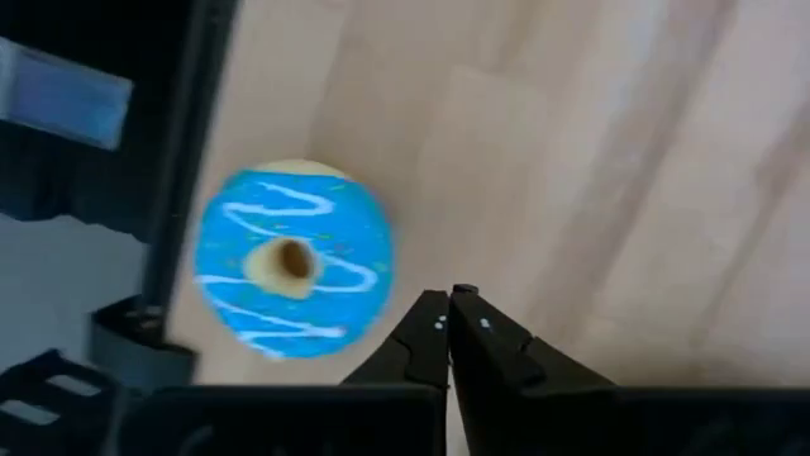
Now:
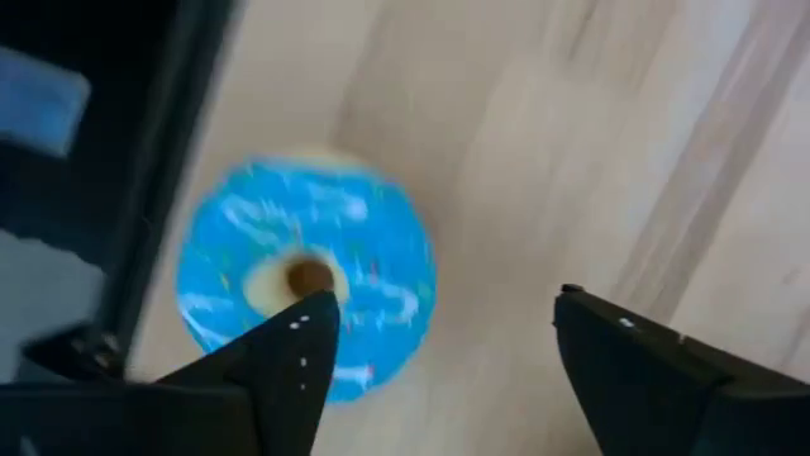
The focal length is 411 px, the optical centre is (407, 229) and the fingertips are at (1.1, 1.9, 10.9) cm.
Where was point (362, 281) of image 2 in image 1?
[332, 263]
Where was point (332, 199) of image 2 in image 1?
[306, 201]
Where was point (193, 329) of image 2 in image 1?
[211, 301]
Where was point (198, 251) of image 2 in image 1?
[209, 241]
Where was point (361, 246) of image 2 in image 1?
[331, 235]
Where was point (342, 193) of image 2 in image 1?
[314, 196]
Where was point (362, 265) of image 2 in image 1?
[332, 250]
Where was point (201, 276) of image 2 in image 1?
[213, 261]
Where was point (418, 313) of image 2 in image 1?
[378, 285]
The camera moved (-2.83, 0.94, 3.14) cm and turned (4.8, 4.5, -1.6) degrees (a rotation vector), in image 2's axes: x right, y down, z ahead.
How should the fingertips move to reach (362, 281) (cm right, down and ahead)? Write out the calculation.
Match in image 1: (332, 263)
Lens distortion: small
Corrected for the turn = (332, 263) rotated by (-4.8, -4.5, 1.6) degrees = (296, 296)
Parallax in x = 296 − 362 = -66 px
Pixels from centre = 296 − 407 = -111 px
Depth = (focal length × move right − pixels from centre × move ahead) / parallax = (411 × (-2.83) − (-111) × 3.14) / (-66) = (-1163.13 − (-348.54)) / (-66) = -814.59 / (-66) = 12.3 cm
Right of the camera = (x − centre x) × depth / focal length = (362 − 407) × 12.3 / 411 = -1.3 cm
Down from the camera = (y − centre y) × depth / focal length = (281 − 229) × 12.3 / 411 = 1.6 cm
From the fingertips = (right, down, depth) − fingertips = (-1.3, 1.6, 12.3) − (1.1, 1.9, 10.9) = (-2.4, -0.3, 1.4) cm
Between the fingers? maybe
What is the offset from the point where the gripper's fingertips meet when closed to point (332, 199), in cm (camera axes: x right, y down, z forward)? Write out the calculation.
Match in image 1: (306, 201)
Lens distortion: small
Corrected for the turn = (306, 201) rotated by (-4.8, -4.5, 1.6) degrees = (272, 232)
Parallax in x = 272 − 332 = -60 px
Pixels from centre = 272 − 407 = -135 px
Depth = (focal length × move right − pixels from centre × move ahead) / parallax = (411 × (-2.83) − (-135) × 3.14) / (-60) = (-1163.13 − (-423.9)) / (-60) = -739.23 / (-60) = 12.3 cm
Right of the camera = (x − centre x) × depth / focal length = (332 − 407) × 12.3 / 411 = -2.2 cm
Down from the camera = (y − centre y) × depth / focal length = (199 − 229) × 12.3 / 411 = -0.9 cm
From the fingertips = (right, down, depth) − fingertips = (-2.2, -0.9, 12.3) − (1.1, 1.9, 10.9) = (-3.3, -2.8, 1.4) cm
Between the fingers? no
